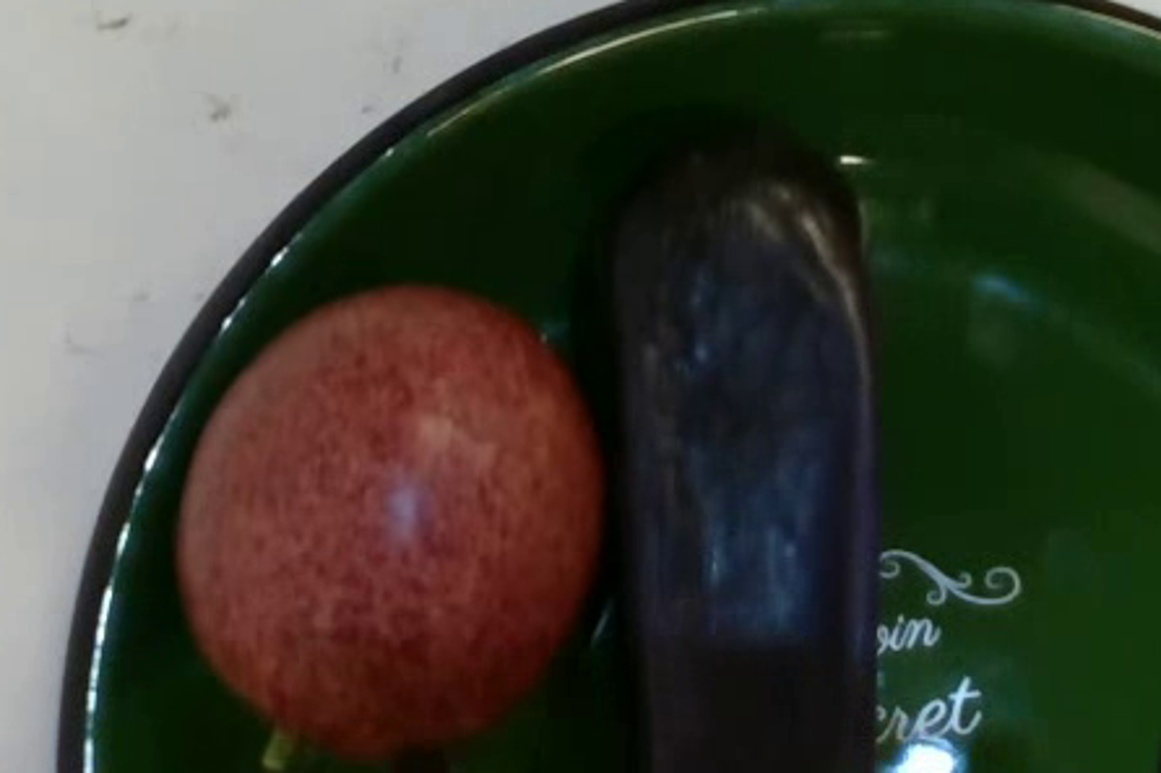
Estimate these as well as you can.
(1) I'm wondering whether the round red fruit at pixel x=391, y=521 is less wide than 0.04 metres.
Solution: No
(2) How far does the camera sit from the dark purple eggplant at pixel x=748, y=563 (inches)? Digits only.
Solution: 8.4
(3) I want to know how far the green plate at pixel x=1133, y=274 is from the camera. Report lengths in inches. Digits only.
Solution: 9.8
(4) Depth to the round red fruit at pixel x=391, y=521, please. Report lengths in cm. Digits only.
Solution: 19.7
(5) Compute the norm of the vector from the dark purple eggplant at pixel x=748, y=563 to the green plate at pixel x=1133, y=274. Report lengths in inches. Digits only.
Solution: 3.4
